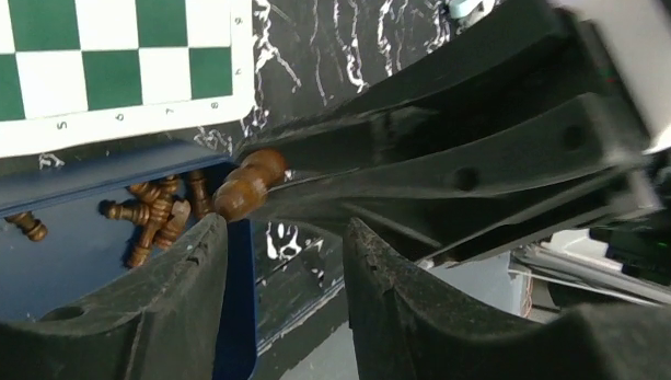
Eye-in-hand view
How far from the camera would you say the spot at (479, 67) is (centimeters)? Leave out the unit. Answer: 16.4
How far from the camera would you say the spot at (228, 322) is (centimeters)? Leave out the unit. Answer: 36.8
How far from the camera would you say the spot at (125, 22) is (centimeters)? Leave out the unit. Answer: 28.1
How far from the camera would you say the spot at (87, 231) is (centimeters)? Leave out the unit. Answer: 29.5
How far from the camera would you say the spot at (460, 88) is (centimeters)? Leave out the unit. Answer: 17.0
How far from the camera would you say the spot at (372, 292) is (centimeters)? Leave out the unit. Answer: 9.3
